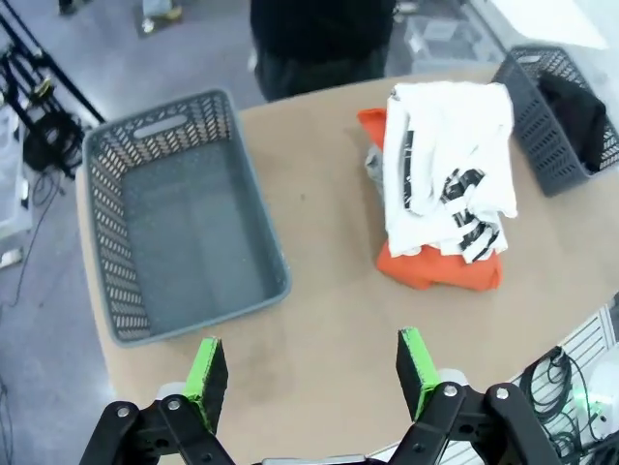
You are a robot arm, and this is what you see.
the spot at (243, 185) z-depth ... 21.2in
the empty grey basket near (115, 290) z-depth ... 15.5in
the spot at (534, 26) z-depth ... 30.3in
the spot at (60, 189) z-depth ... 55.6in
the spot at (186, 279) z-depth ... 19.4in
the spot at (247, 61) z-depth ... 66.4in
